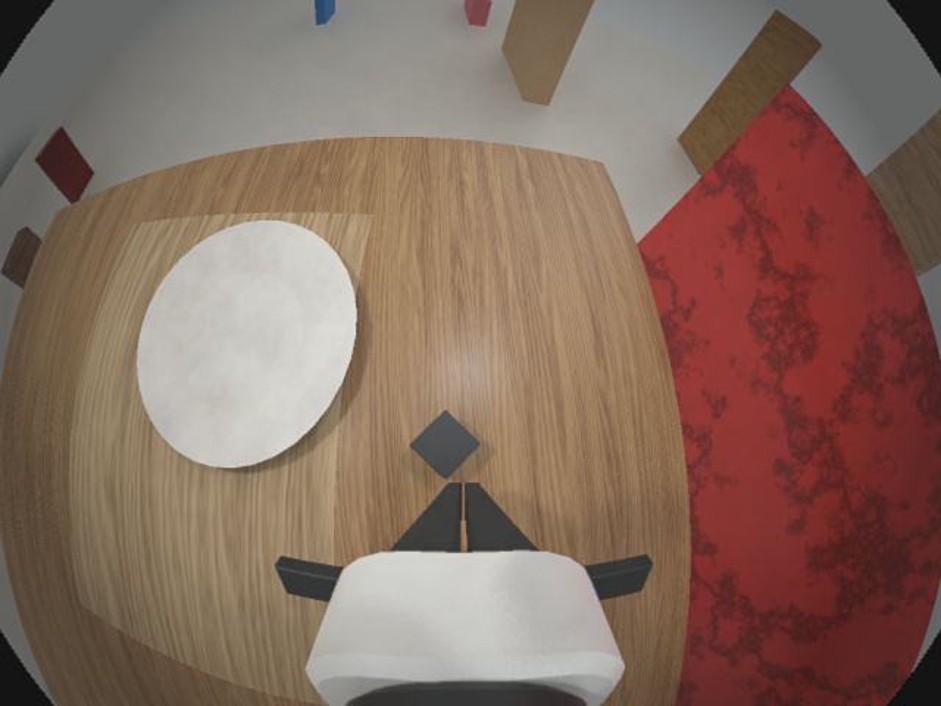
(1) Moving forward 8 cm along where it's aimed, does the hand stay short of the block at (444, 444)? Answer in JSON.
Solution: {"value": false}
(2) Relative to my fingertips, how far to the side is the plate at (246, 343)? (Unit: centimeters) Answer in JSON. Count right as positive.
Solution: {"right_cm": -15.1}
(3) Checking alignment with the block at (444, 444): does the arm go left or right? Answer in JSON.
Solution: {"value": "left"}
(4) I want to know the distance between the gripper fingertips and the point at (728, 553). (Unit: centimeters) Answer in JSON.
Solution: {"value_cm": 43.3}
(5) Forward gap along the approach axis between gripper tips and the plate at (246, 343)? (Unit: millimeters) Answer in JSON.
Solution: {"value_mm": 73}
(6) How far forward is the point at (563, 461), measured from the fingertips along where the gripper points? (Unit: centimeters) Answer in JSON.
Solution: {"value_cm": 7.3}
